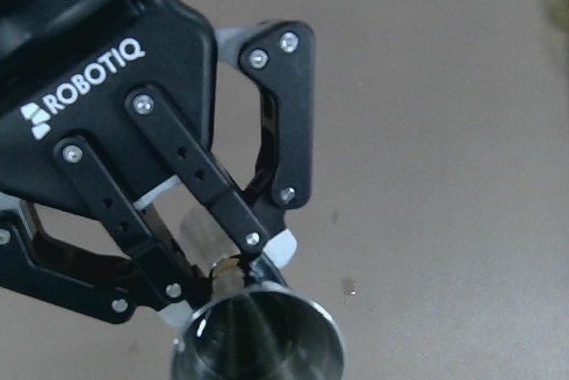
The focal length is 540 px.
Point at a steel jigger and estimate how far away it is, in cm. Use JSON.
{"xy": [261, 338], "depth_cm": 16.3}
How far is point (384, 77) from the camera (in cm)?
39.5
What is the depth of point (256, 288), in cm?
14.4
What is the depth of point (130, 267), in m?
0.184
